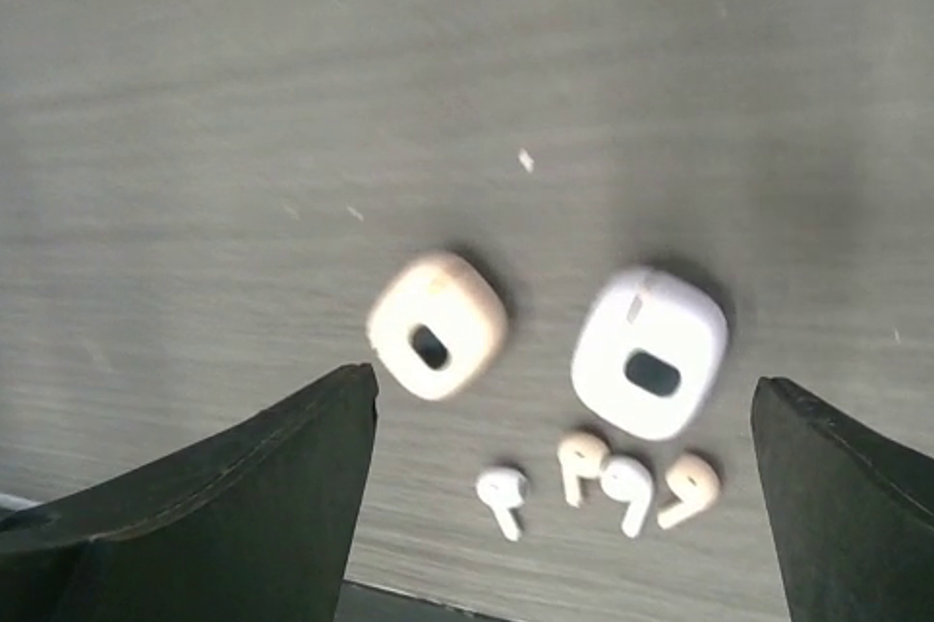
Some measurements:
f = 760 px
**Would the earbud seen at (691, 478) remain out ahead of the end effector after it moves 2.3cm forward?**
Yep.

**Left or right of the claw is the earbud seen at (691, 478)?**
right

